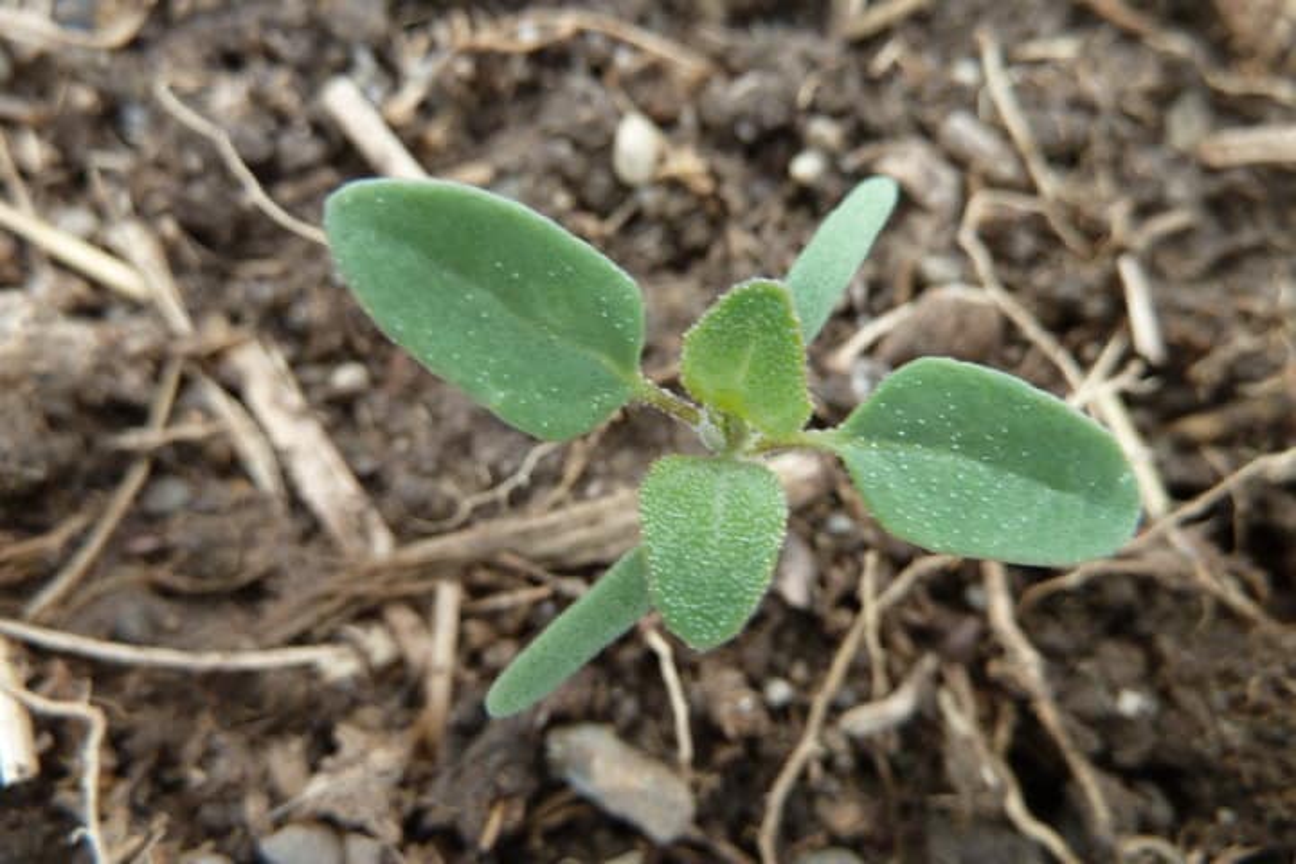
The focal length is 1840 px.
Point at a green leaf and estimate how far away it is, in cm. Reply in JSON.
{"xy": [490, 299], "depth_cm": 8.7}
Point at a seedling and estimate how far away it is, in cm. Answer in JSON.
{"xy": [742, 409], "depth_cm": 9.0}
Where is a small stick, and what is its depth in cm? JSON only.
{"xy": [1043, 695], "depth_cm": 10.3}
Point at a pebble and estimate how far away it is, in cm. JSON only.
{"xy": [621, 778], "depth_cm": 10.0}
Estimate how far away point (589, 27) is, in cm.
11.9
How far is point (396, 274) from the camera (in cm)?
8.5
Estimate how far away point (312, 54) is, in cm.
11.7
